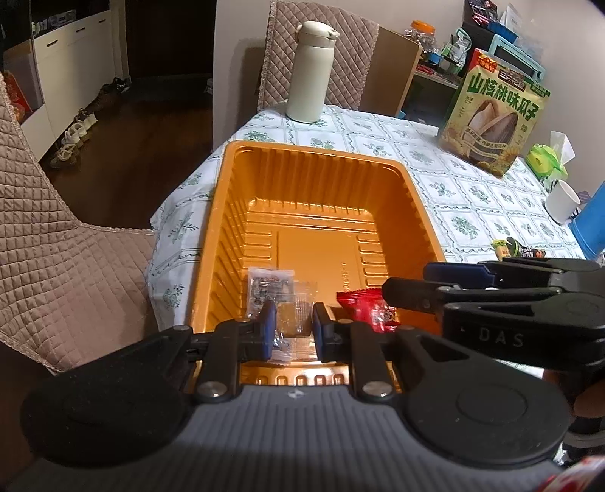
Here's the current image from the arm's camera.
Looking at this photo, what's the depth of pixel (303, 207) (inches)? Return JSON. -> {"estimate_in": 13.3}
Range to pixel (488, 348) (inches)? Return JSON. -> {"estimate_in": 3.5}
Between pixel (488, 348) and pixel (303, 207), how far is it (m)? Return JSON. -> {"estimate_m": 0.272}
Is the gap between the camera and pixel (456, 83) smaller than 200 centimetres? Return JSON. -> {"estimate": true}
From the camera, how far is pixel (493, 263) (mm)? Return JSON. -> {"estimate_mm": 163}
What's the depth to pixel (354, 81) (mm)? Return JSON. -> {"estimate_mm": 1014}
